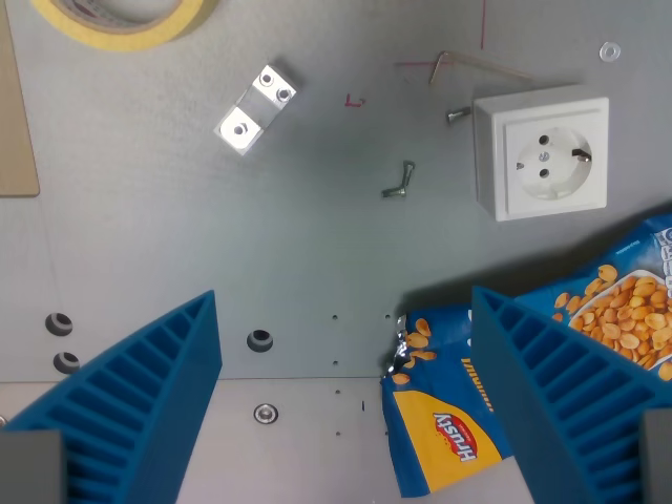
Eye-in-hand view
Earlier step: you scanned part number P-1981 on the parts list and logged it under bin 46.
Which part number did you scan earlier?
I scanned part number P-1981.
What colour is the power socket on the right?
White
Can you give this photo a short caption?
Workbench with socket, hardware and snack bag
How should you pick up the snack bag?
Grip it gently by an edge so the packaging doesn't tear or spill anything.
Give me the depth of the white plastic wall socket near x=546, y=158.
From the viewpoint of this photo, the white plastic wall socket near x=546, y=158 is 359 mm away.
